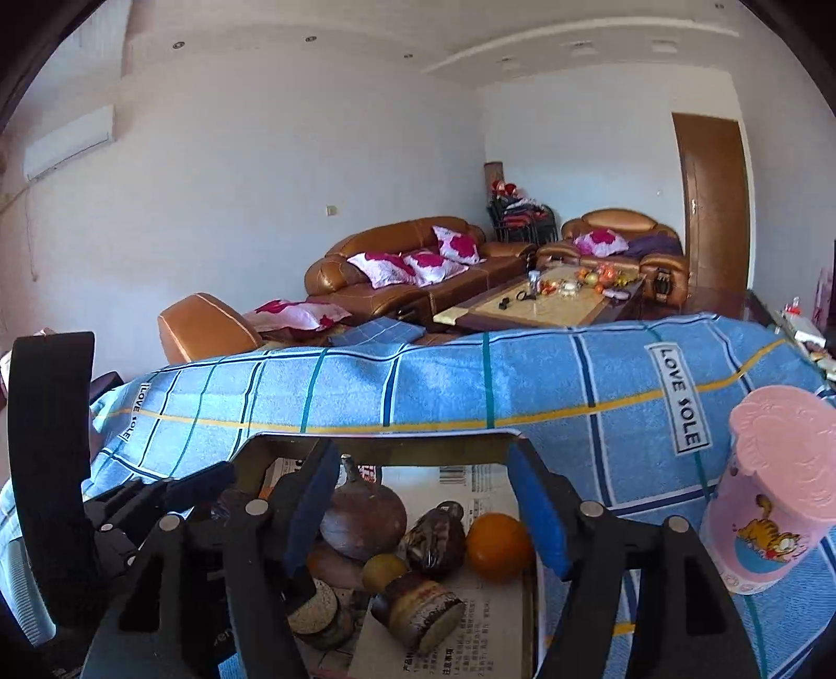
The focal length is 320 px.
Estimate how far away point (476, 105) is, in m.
3.42
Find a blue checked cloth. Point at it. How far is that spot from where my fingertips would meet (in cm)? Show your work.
Where the fingertips would meet: at (424, 448), depth ≈ 12.9 cm
Blue checked cloth: at (381, 331), depth ≈ 144.3 cm
Forward = object depth - fingertip depth = 144.3 - 12.9 = 131.4 cm
Right of the fingertips ≈ -18.1 cm
Down from the fingertips ≈ -16.4 cm
Distance = √(forward² + right² + down²) = √(131.4² + (-18.1)² + (-16.4)²) = 133.7 cm
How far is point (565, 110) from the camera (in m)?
2.77
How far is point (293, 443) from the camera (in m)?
0.22
